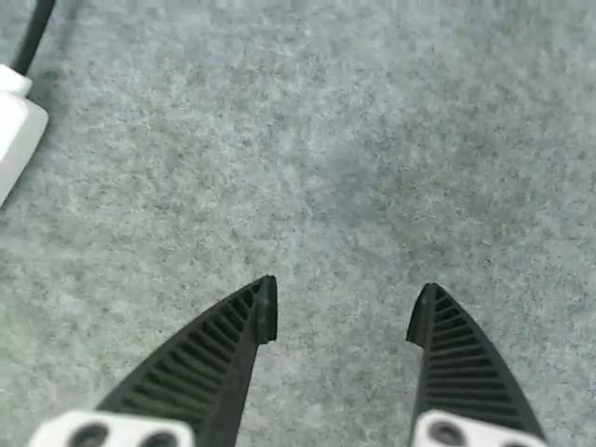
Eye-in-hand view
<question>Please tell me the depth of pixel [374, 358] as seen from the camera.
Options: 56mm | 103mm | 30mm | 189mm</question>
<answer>189mm</answer>
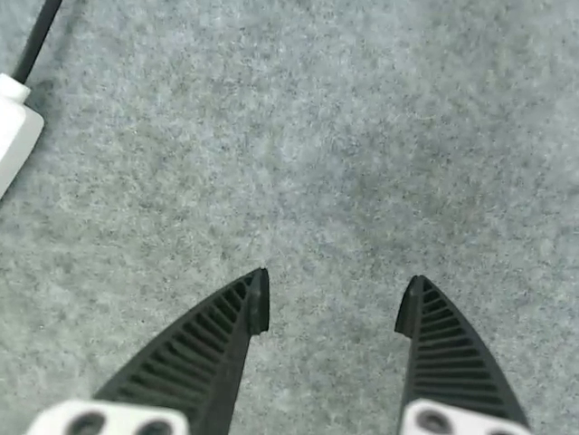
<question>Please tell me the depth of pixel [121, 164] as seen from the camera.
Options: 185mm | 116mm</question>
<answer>185mm</answer>
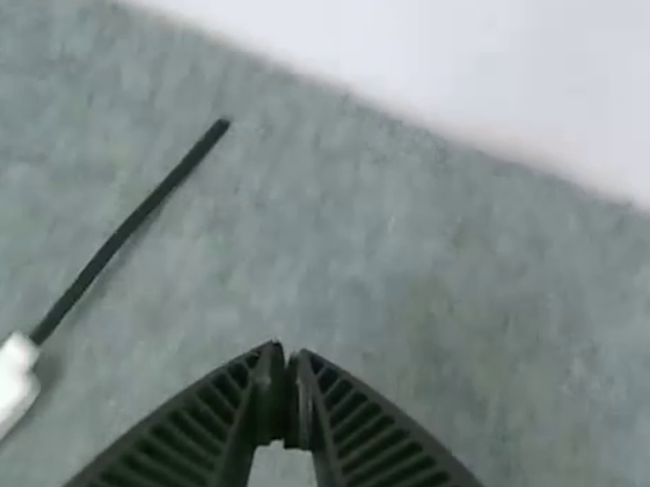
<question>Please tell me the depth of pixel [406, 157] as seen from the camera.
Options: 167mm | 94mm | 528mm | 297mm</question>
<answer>297mm</answer>
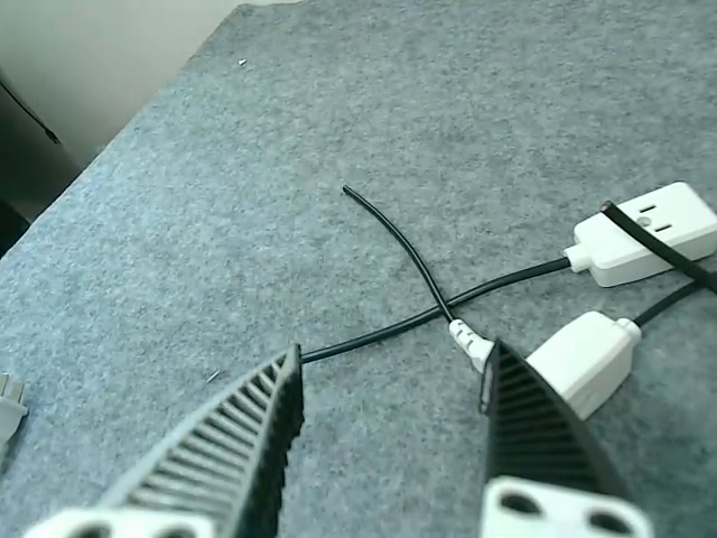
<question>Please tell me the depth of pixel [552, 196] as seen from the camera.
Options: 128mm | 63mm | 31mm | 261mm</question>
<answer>261mm</answer>
